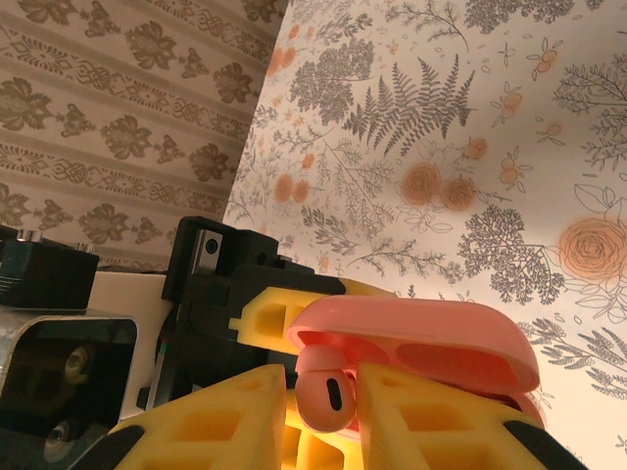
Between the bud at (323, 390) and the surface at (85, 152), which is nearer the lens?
the bud at (323, 390)
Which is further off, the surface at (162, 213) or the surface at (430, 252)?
the surface at (162, 213)
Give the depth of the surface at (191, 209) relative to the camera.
approx. 67.8 cm
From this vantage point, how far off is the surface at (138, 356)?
approx. 13.9 cm
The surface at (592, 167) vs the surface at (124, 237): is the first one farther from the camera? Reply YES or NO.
NO
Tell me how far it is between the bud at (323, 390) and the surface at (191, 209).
approx. 63.2 cm
